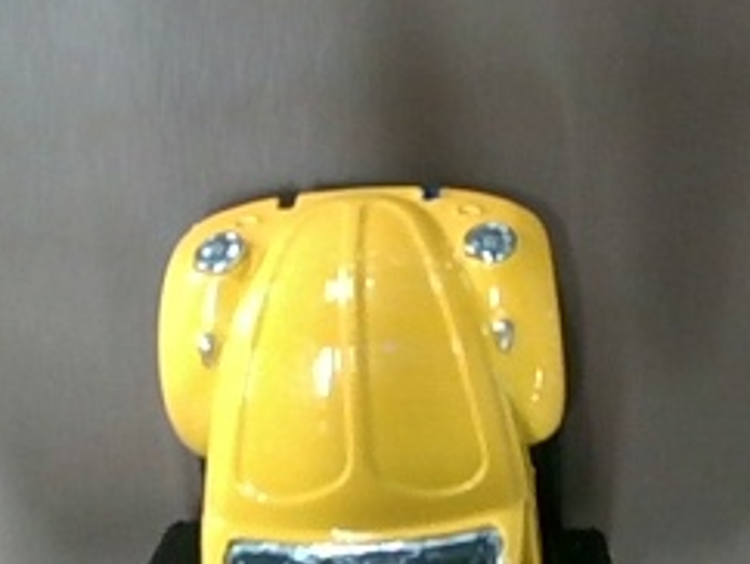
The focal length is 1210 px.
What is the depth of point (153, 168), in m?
0.15
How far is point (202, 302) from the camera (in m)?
0.13
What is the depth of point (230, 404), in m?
0.13
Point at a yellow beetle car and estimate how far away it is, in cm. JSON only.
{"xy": [364, 379], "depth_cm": 12.5}
